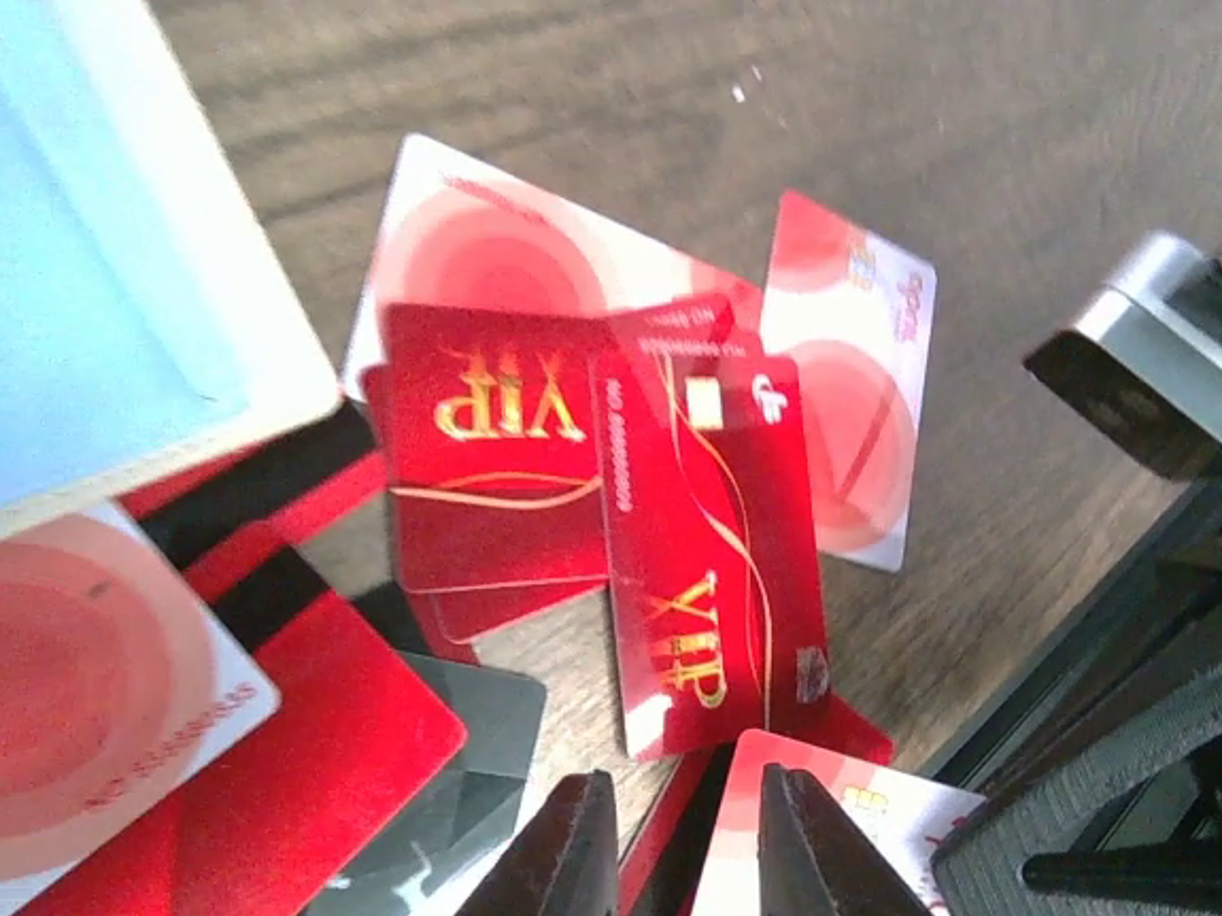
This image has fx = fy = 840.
- Need to know how long the red VIP card at (x=715, y=589) is before moving on. No need to be exact.
- around 84 millimetres
- How far does the red VIP card at (x=715, y=589) lie from the point of view of this shot? No need to be exact.
- around 184 millimetres
